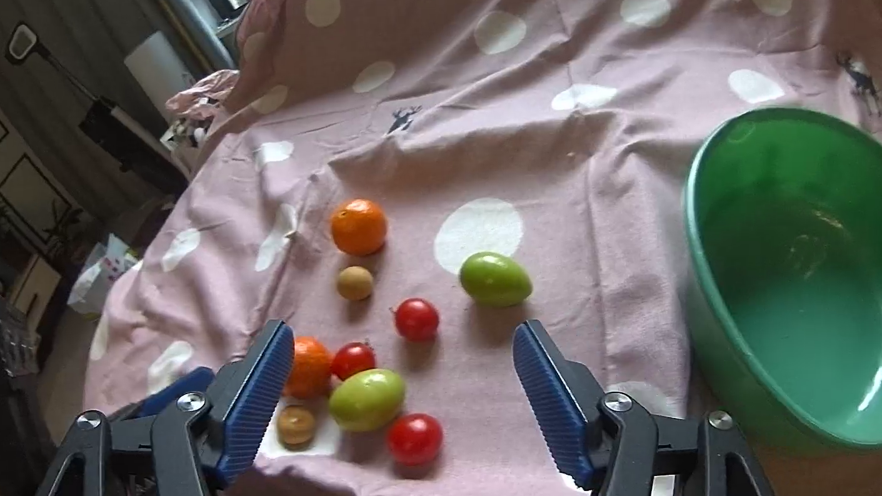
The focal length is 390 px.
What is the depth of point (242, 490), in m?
0.198
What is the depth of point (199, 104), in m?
0.682
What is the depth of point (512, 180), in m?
0.301
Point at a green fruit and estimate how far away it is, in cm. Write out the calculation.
Position in the image: (494, 280)
Opposite edges: (470, 256), (518, 303)
Size in pixels = √((518 − 470)² + (303 − 256)²) = 67 px
Actual size ≈ 4.1 cm
Depth = focal length × actual size ÷ size in pixels = 390 × 4.1 ÷ 67 = 23.9 cm
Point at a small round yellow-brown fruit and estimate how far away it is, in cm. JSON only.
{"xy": [355, 282], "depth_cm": 27.9}
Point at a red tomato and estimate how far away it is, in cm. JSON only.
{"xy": [414, 437], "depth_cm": 18.0}
